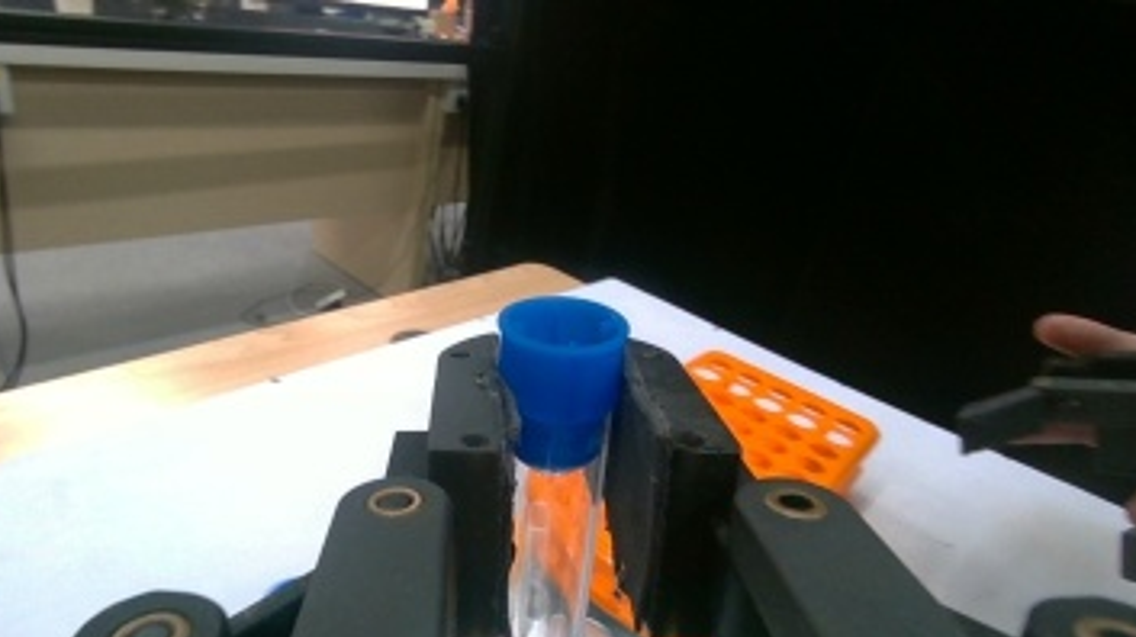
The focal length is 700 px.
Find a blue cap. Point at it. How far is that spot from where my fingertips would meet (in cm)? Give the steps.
Where the fingertips would meet: pixel (541, 398), depth ≈ 11.2 cm
Blue cap: pixel (568, 329), depth ≈ 11.0 cm
Ahead = object depth − fingertip depth = 11.0 − 11.2 = -0.2 cm
Right of the fingertips ≈ 0.4 cm
Down from the fingertips ≈ -1.1 cm
Distance = √(ahead² + right² + down²) = √((-0.2)² + 0.4² + (-1.1)²) = 1.2 cm
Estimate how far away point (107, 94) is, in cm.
137.1
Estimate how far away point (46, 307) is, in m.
1.819
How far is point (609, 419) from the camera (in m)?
0.100
